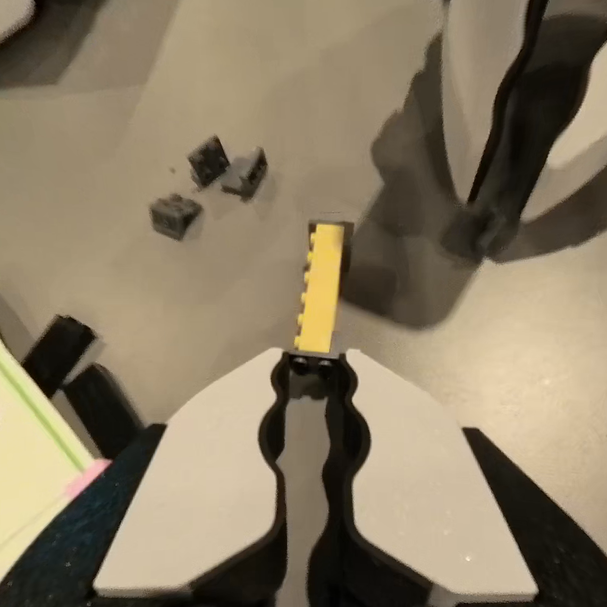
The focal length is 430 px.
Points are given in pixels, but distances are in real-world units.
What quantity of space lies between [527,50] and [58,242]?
7.60 inches

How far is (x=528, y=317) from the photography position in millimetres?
149

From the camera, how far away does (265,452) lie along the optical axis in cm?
8.7

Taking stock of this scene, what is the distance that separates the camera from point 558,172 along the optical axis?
136 mm

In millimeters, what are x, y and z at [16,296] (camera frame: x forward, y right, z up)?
(195, -127, 0)

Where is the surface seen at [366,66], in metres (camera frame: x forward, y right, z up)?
(0.222, 0.029, 0.104)

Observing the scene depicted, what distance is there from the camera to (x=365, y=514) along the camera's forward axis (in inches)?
2.70

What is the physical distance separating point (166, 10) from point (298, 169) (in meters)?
0.14

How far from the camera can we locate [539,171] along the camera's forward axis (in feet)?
0.46

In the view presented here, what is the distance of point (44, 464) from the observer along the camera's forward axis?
0.15 m

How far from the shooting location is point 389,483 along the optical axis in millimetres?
75

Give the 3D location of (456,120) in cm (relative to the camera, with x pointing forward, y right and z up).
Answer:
(14.9, 4.9, 5.5)

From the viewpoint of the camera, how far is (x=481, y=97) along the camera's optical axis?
0.14m

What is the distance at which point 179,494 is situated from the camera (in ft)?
0.24
